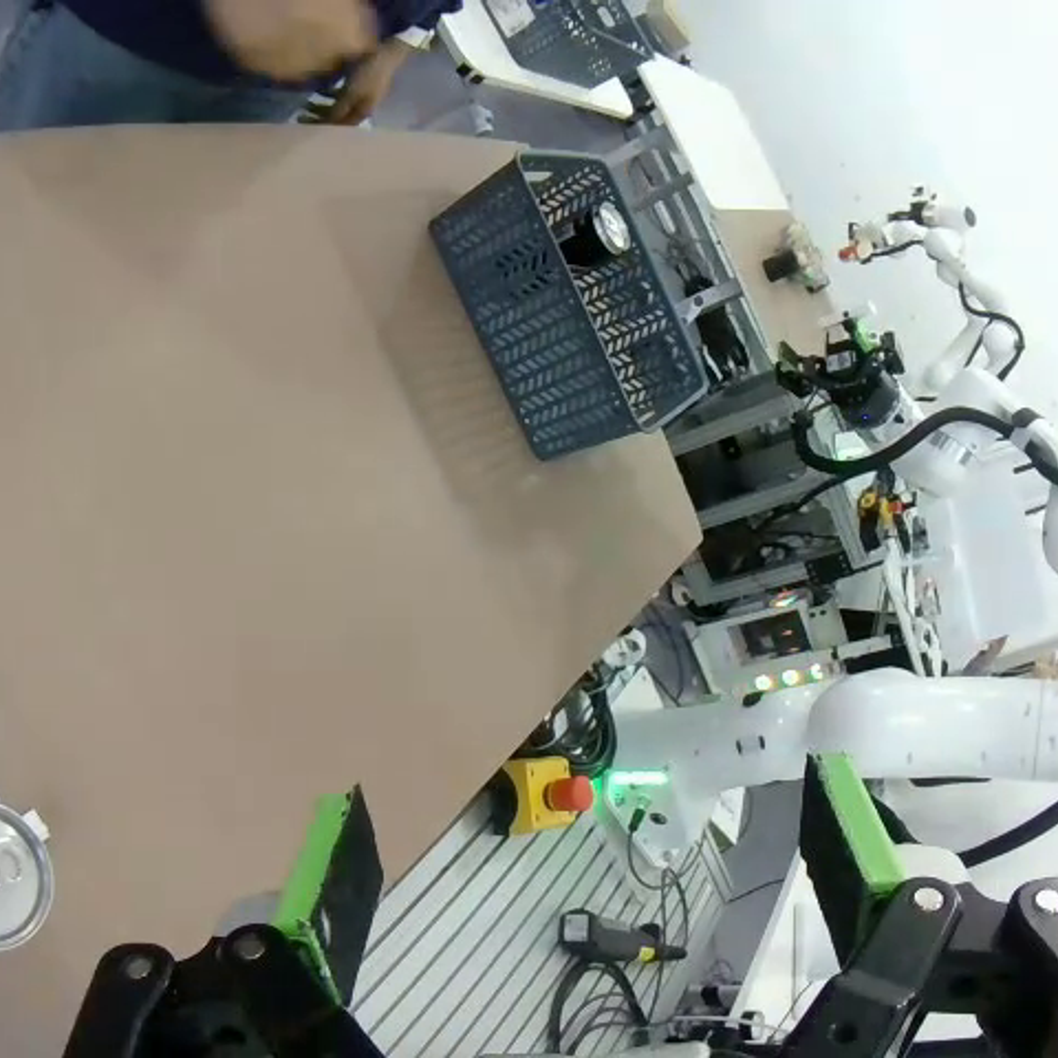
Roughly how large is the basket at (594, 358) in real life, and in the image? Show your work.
Real span ≈ 28.0 cm
Edges: (503, 167), (631, 434)
Span in pixels = √((631 − 503)² + (434 − 167)²) = 296 px
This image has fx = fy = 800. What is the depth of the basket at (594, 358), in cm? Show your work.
Distance from the camera = focal length × real span ÷ span in pixels = 800 × 28.0 ÷ 296 = 75.7 cm
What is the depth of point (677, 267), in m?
3.260
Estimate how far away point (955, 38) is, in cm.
291.7
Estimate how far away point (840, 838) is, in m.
0.117
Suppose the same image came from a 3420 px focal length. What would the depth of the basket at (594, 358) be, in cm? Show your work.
Distance from the camera = focal length × real span ÷ span in pixels = 3420 × 28.0 ÷ 296 = 323.5 cm
